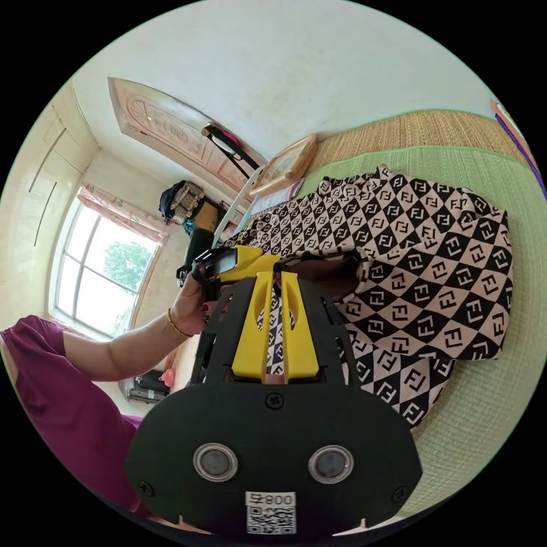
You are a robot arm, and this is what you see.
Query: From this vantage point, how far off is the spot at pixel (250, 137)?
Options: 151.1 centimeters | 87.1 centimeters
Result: 87.1 centimeters
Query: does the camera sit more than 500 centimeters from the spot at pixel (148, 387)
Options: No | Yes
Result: No
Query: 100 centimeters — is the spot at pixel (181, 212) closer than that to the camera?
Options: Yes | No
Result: No
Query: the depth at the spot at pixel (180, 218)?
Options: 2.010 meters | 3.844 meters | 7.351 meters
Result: 2.010 meters
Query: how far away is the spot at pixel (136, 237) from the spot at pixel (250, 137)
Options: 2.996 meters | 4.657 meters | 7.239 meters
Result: 2.996 meters
